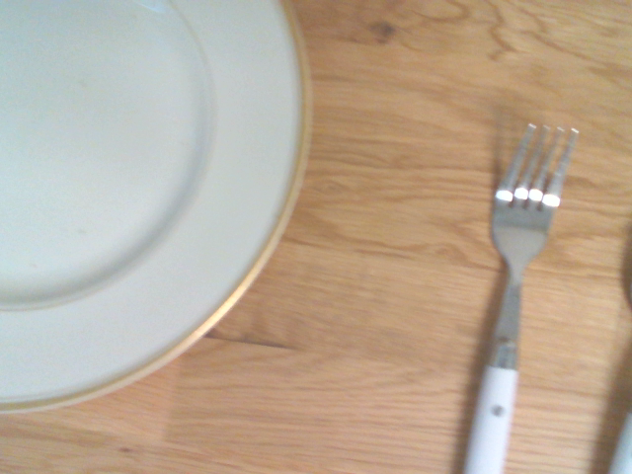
Report the depth value at point (x=164, y=413). Report lengths in millimeters. No need to be exact.
Along the camera's viewing axis, point (x=164, y=413) is 289 mm out.
please estimate depth for point (x=193, y=21)
Report lengths in millimeters. No need to be exact.
From where the picture was taken, point (x=193, y=21) is about 285 mm away.
Could you estimate how far point (x=186, y=89) is from the camera, in millimeters? No need to be exact.
The camera sees point (x=186, y=89) at a depth of 289 mm.
What is the distance between the camera and point (x=87, y=204), in millimeters? No need to be exact.
The distance between the camera and point (x=87, y=204) comes out to 288 mm.
